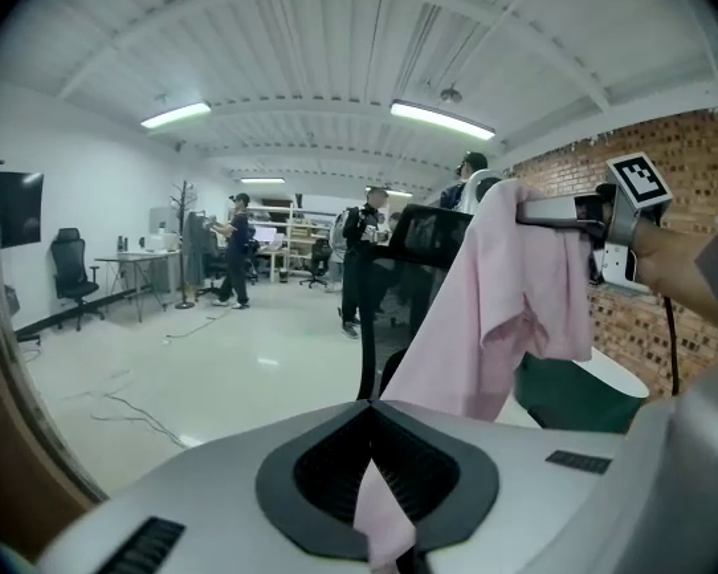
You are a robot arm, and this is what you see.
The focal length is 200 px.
Operator: Next, the distance between the spot at (244, 187) and the spot at (372, 386). [cm] Roughly is fine. Spell it out.
Robot: five hundred eighty-five centimetres
Operator: What's nearer the camera in this picture, the spot at (244, 187) or the spot at (372, 386)?
Robot: the spot at (372, 386)
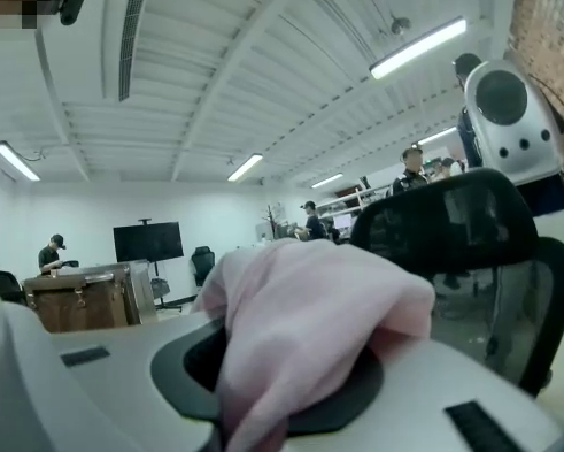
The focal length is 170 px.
Operator: Next, the distance between the spot at (339, 77) and the spot at (155, 158). [cm] Roughly is fine. Spell it out.
Robot: three hundred thirty-seven centimetres
Operator: What's nearer the camera in this picture, the spot at (389, 79) or the spot at (416, 197)?
Robot: the spot at (416, 197)
